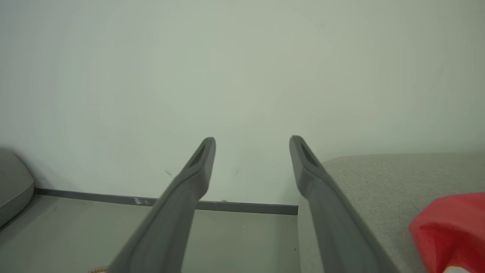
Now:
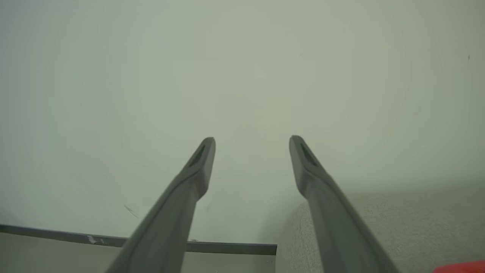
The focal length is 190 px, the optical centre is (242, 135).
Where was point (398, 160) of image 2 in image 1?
[415, 125]
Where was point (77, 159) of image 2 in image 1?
[125, 131]
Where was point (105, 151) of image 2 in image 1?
[147, 123]
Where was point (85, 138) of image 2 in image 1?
[131, 112]
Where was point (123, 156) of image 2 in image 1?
[163, 126]
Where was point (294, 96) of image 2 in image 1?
[315, 66]
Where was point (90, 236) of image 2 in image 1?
[136, 198]
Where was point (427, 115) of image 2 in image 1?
[445, 80]
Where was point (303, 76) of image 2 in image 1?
[324, 46]
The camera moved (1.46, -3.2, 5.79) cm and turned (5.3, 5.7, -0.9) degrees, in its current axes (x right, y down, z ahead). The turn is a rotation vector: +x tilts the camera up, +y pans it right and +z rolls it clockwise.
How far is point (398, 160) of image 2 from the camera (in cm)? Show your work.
Match in image 1: (415, 125)
Lens distortion: too large to triangulate
Depth: about 42.2 cm
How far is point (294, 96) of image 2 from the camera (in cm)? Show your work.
Match in image 1: (315, 66)
Lens distortion: small
With the camera's turn undone = (315, 66) rotated by (-5.3, -5.7, 0.9) degrees = (293, 88)
Disparity in y = 88 - 96 = -8 px, too small to triangulate
Depth: about 39.1 cm
